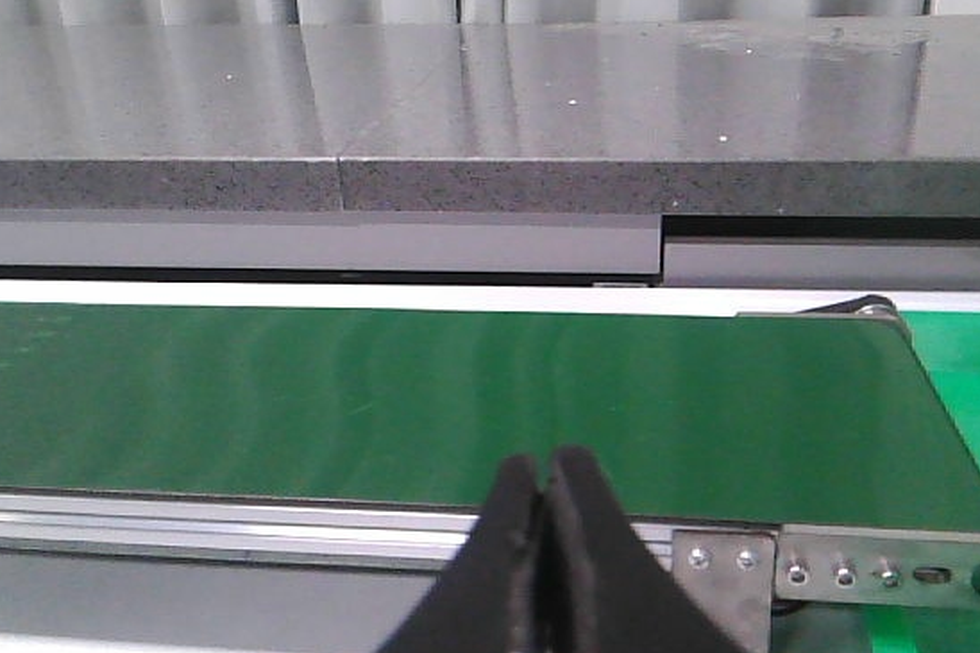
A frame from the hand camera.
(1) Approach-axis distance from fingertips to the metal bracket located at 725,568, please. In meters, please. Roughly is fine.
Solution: 0.15 meters ahead.
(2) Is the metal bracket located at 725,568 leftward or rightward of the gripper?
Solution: Right, judging by the image.
